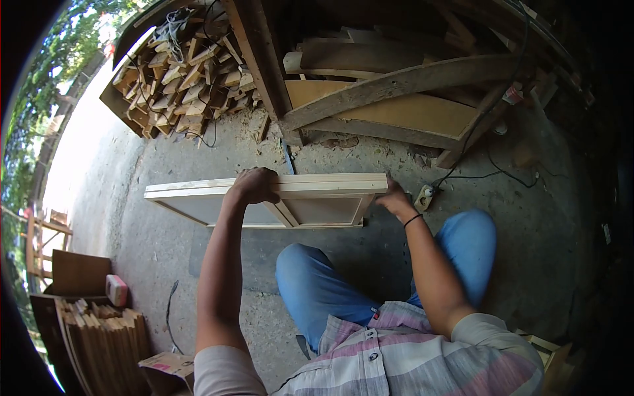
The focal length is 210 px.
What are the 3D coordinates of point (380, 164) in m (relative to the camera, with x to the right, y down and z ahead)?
(0.284, -0.162, 0.870)

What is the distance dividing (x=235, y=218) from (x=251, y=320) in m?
0.63

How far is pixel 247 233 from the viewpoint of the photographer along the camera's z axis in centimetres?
80.7

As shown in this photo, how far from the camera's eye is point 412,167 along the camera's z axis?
0.85 meters

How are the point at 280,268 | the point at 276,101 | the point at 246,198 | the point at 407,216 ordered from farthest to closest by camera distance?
the point at 276,101 → the point at 280,268 → the point at 407,216 → the point at 246,198

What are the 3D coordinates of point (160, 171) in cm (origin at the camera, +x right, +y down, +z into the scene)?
(-94.1, -17.7, 97.2)

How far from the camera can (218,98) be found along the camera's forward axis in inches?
35.41

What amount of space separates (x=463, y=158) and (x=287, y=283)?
980 millimetres

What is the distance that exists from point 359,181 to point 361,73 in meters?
0.37

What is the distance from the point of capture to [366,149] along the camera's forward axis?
897 millimetres

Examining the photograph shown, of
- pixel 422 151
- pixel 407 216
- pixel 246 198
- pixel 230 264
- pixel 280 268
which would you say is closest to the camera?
pixel 230 264

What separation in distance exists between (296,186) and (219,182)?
0.19 meters

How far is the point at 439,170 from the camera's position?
834mm

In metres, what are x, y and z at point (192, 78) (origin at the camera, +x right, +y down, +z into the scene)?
(-0.515, -0.512, 0.627)

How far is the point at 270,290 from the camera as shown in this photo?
0.75 metres

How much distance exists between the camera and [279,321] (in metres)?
0.72

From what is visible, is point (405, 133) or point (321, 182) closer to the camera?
point (321, 182)

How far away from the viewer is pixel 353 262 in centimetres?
75.2

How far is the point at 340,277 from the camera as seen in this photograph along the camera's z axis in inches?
20.94

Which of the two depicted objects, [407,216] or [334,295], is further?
[334,295]

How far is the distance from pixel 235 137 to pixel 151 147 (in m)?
0.71

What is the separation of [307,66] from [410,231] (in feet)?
1.89
